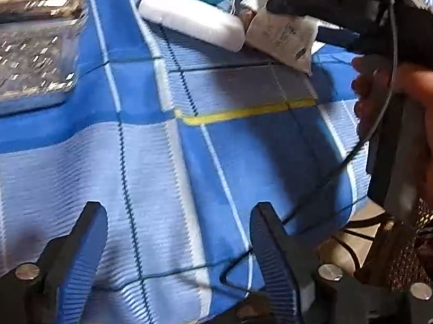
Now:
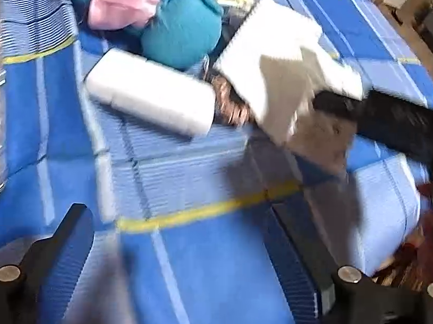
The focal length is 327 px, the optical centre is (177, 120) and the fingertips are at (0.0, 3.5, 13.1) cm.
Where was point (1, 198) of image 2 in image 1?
[69, 98]
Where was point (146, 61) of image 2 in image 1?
out of view
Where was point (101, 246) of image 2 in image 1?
[162, 132]
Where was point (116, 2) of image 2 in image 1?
out of view
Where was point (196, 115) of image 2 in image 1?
[233, 34]
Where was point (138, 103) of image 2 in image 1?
[187, 22]
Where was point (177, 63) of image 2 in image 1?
out of view
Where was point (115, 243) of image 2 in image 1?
[173, 129]
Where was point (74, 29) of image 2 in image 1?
out of view
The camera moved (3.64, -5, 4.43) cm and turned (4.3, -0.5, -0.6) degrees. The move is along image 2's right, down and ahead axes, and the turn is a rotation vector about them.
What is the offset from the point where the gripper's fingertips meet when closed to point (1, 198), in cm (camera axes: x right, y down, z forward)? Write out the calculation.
Match in image 1: (69, 98)
Lens distortion: too large to triangulate
Depth by eye ≈ 17.9 cm
Right of the camera ≈ -11.0 cm
Down from the camera ≈ 4.9 cm
Offset = (right, down, depth) − fingertips = (-11.0, 4.9, 17.9) − (0.0, 3.5, 13.1) = (-11.0, 1.4, 4.8) cm
Would closing now pinch that exact spot? no
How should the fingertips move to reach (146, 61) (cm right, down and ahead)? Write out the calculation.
Match in image 1: out of view, so can't triangulate
Depth by eye ≈ 26.3 cm
Right of the camera ≈ -2.5 cm
Down from the camera ≈ -4.9 cm
Offset = (right, down, depth) − fingertips = (-2.5, -4.9, 26.3) − (0.0, 3.5, 13.1) = (-2.5, -8.4, 13.2) cm
Would closing now pinch that exact spot? no
